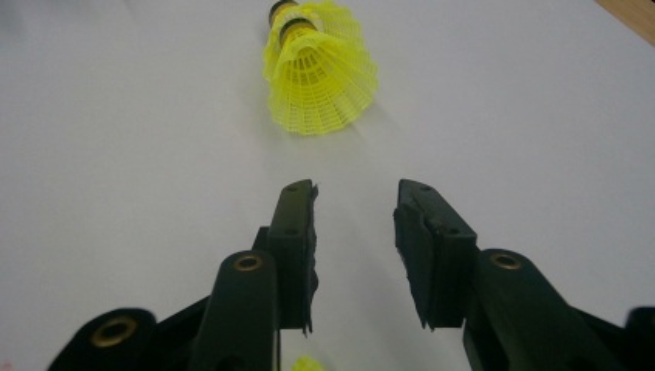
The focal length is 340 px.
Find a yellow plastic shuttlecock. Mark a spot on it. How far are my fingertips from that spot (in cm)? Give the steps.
Where the fingertips would meet: at (353, 205), depth ≈ 11.2 cm
Yellow plastic shuttlecock: at (319, 65), depth ≈ 22.4 cm
Ahead = object depth - fingertip depth = 22.4 - 11.2 = 11.2 cm
Right of the fingertips ≈ -1.4 cm
Down from the fingertips ≈ -8.6 cm
Total distance = √(ahead² + right² + down²) = √(11.2² + (-1.4)² + (-8.6)²) = 14.2 cm
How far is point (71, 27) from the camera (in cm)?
24.3
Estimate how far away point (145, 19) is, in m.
0.252
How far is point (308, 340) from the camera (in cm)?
16.5
